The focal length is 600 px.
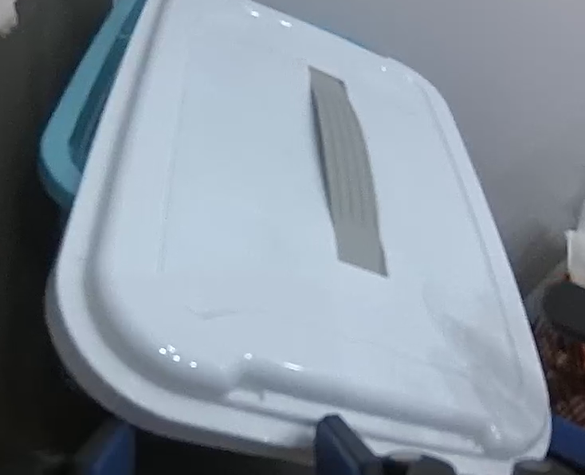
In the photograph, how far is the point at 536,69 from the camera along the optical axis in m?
0.52

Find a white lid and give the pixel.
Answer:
[278, 238]

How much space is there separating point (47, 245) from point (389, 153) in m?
0.16

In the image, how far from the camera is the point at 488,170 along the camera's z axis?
595mm

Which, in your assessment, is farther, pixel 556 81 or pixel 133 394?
pixel 556 81

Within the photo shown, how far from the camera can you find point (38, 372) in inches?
9.77

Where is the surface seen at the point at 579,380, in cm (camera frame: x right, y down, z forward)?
(27.4, 12.8, 49.8)

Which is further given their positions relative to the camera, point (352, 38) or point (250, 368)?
point (352, 38)

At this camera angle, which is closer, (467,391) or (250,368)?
(250,368)

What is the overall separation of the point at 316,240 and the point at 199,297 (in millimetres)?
53

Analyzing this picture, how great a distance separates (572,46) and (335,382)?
0.48 m

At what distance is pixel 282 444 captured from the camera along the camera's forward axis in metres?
0.15

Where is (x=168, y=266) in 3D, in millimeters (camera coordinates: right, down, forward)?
(-35, 8, 163)

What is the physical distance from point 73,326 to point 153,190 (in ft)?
0.17

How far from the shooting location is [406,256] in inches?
8.37

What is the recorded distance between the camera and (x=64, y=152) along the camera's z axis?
0.733 feet

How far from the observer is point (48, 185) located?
21.2 cm

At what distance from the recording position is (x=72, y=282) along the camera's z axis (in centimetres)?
15.3
